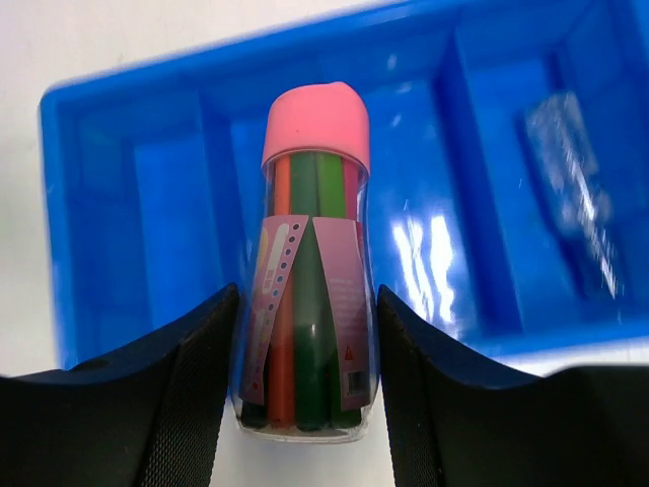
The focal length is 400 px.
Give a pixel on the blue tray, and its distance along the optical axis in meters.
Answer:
(131, 111), 0.261 meters

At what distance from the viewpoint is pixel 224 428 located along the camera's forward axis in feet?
0.95

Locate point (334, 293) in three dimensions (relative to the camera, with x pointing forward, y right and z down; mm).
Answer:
(123, 3, 14)

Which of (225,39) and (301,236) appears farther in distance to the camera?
(225,39)

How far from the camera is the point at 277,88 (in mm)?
265

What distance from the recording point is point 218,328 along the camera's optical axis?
118 mm

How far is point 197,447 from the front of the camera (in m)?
0.10

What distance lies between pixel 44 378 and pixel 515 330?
0.730ft

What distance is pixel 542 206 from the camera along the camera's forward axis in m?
0.27

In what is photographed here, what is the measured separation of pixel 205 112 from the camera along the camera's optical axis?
0.26 meters

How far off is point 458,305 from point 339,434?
0.593 ft

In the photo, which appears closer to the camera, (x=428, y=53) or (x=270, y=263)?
(x=270, y=263)

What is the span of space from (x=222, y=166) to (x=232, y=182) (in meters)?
0.02

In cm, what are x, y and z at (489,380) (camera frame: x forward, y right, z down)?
(6.5, 2.7, 2.2)

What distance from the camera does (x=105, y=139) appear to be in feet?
0.93

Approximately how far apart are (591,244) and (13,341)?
43.3 centimetres

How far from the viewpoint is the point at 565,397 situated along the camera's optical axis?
39mm

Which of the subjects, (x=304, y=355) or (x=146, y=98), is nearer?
(x=304, y=355)

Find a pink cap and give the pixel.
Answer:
[317, 124]
